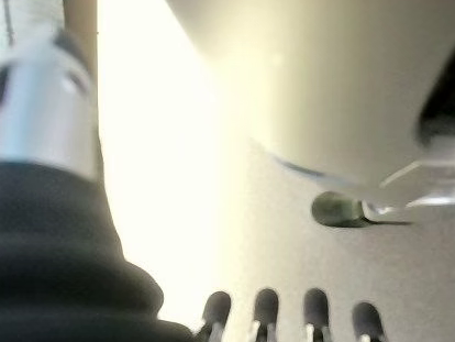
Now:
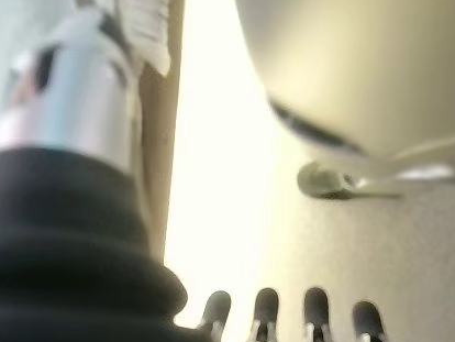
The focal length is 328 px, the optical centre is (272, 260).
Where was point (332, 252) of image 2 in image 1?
[270, 267]
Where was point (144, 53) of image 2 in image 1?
hidden
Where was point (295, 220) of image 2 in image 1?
[236, 241]
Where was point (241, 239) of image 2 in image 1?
[192, 260]
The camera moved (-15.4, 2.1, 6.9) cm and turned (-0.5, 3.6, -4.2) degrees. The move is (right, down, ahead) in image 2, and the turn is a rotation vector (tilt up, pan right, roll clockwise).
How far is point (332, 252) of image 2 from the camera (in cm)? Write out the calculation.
In image 1: (270, 267)
Lens distortion: small
With the camera's turn undone = (270, 267) rotated by (0.5, -3.6, 4.2) degrees = (249, 263)
Parallax in x = 249 - 332 = -83 px
Pixels from centre = 249 - 272 = -23 px
Depth = (focal length * move right - pixels from centre * move ahead) / parallax = (328 * (-15.4) - (-23) * 6.9) / (-83) = (-5051.2 - (-158.7)) / (-83) = -4892.5 / (-83) = 58.9 cm
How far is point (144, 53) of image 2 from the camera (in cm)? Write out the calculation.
In image 1: hidden, so can't triangulate
Depth by eye ~ 37.0 cm
